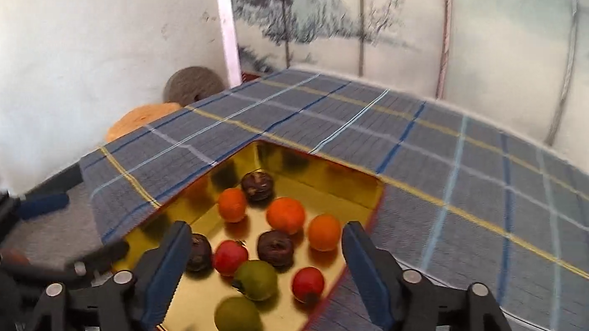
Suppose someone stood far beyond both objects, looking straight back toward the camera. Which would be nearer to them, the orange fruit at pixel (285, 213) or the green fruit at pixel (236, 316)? the orange fruit
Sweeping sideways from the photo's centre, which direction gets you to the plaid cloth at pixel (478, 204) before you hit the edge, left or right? right
